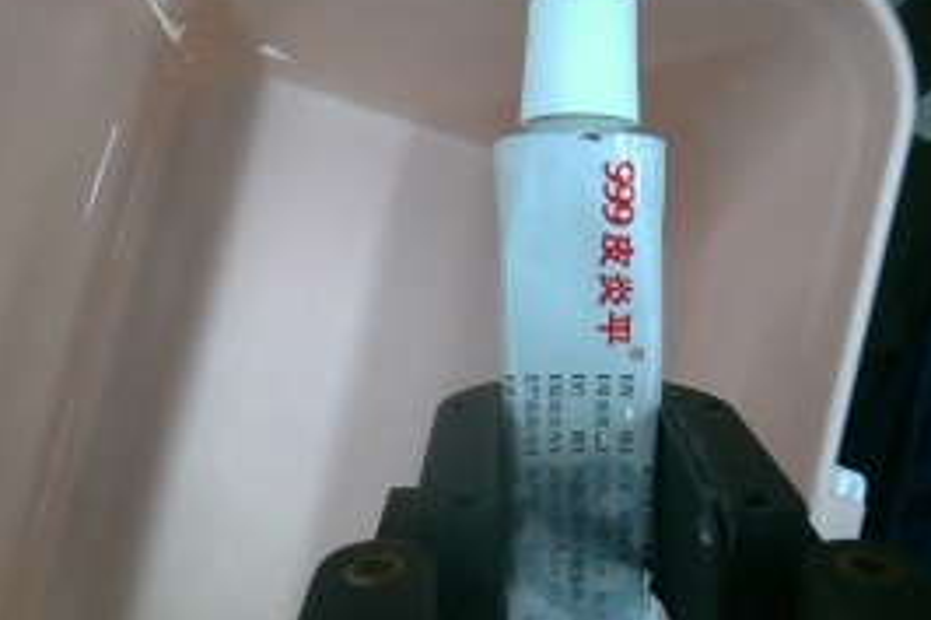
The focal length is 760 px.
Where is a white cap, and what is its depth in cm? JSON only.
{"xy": [561, 75], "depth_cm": 9.5}
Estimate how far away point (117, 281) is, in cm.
21.7
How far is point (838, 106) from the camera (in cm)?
15.0
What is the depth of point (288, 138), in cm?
23.0
